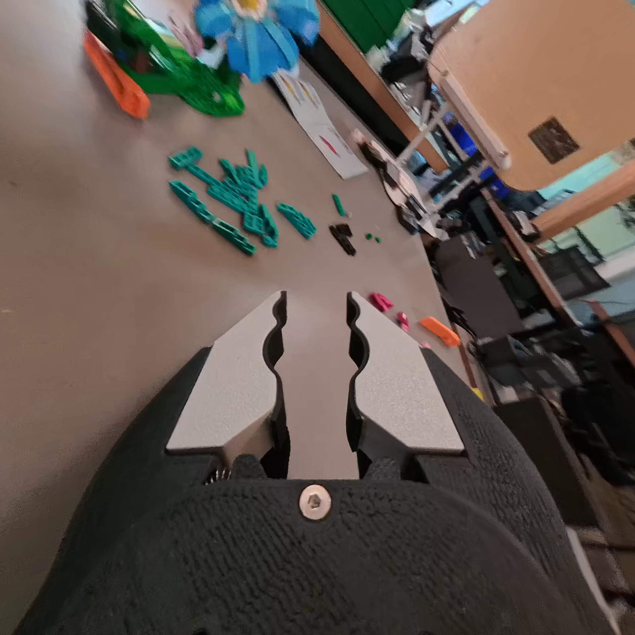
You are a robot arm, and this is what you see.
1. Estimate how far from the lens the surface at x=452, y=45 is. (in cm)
Around 49 cm.
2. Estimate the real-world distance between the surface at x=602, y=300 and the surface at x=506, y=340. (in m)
Roughly 3.73 m in a straight line.
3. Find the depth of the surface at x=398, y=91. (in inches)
Estimated at 28 in.
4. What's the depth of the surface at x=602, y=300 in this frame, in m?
2.87 m, roughly.
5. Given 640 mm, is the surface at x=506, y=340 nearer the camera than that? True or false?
True
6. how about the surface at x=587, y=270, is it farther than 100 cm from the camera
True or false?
True
